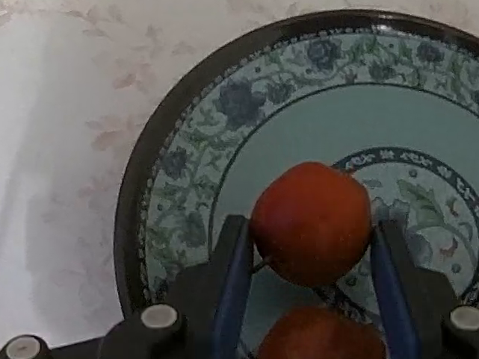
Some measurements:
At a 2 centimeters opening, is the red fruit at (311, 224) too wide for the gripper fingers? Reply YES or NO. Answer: YES
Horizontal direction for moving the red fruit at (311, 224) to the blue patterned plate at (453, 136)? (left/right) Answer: right
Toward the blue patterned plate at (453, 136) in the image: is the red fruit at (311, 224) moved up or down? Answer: up
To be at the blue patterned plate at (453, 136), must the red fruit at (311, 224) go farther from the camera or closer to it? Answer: farther
